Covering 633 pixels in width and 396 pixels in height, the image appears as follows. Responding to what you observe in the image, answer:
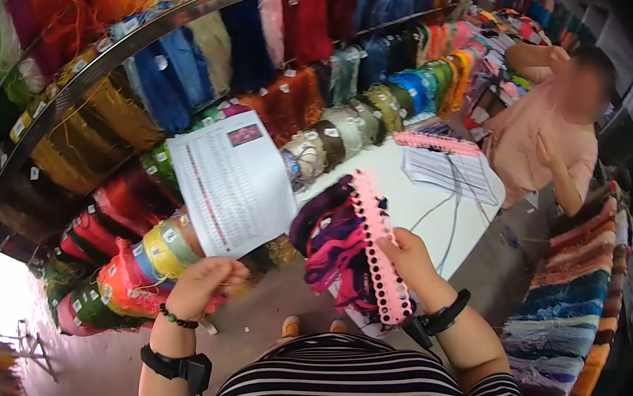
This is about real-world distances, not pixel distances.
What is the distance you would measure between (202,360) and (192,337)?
0.050m

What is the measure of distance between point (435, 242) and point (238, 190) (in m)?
0.448

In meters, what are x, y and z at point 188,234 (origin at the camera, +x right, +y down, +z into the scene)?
(-0.238, 0.069, 0.401)

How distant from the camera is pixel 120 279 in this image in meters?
0.351

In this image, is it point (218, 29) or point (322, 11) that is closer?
point (218, 29)

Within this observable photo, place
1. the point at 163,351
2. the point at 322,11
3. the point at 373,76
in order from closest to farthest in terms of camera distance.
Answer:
the point at 163,351 → the point at 322,11 → the point at 373,76

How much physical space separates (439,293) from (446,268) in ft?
0.608

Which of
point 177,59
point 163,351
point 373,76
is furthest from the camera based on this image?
point 373,76

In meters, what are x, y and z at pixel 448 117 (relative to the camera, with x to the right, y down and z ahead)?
(1.197, -0.726, 1.862)

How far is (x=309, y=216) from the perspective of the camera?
0.506 metres

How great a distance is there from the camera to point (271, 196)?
1.514ft

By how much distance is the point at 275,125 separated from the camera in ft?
1.962

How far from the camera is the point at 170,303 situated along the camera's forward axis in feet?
0.904

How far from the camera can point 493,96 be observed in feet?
4.851

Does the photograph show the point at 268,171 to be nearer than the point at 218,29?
No

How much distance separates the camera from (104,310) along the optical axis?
398 mm

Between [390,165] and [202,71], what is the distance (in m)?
0.475

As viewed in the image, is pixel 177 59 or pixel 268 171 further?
pixel 268 171

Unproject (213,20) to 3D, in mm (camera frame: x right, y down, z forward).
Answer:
(-163, -296, 291)

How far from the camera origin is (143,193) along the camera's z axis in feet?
1.520

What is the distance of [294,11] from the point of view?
37.8 centimetres

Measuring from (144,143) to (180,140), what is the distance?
84mm

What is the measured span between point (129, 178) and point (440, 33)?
123.4 cm
